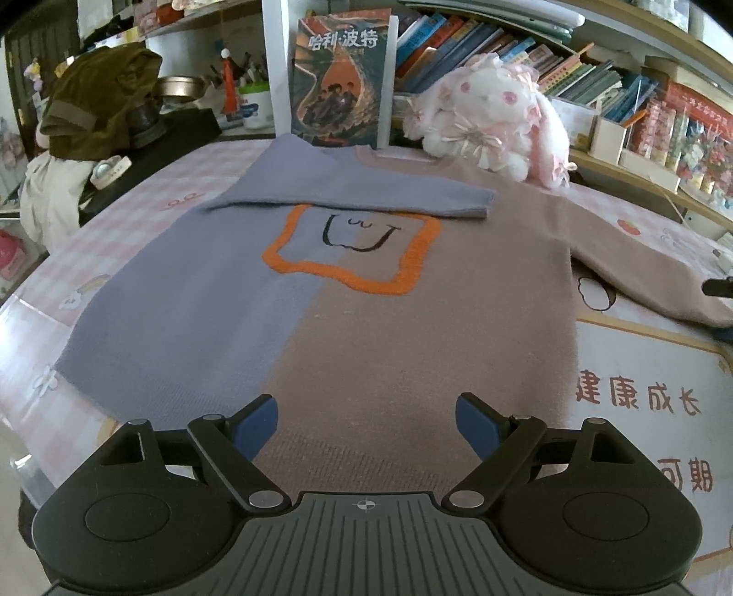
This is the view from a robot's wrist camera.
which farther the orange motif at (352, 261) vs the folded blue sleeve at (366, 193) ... the folded blue sleeve
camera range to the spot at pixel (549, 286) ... 25 cm
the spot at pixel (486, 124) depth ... 37 cm
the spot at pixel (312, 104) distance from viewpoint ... 47 cm
